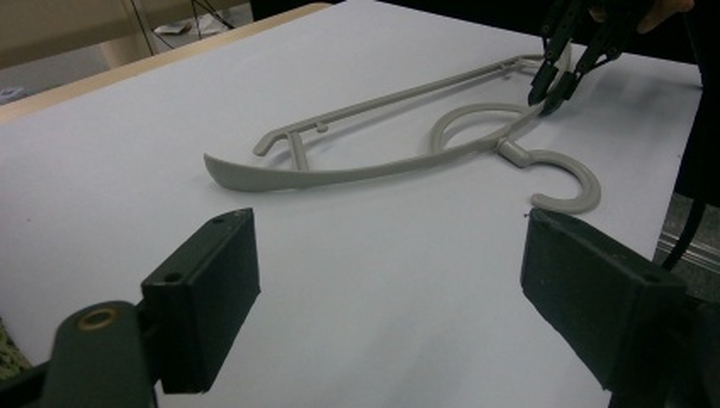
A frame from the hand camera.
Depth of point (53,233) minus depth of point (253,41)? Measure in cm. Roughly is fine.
-25 centimeters
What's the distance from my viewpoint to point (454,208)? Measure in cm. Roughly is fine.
26 centimeters
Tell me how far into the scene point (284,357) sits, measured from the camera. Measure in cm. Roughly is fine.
18 centimeters
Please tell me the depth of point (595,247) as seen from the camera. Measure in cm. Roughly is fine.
8 centimeters
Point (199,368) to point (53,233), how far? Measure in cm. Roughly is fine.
24 centimeters
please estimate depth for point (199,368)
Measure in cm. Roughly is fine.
7 centimeters
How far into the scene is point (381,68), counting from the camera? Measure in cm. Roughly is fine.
43 centimeters
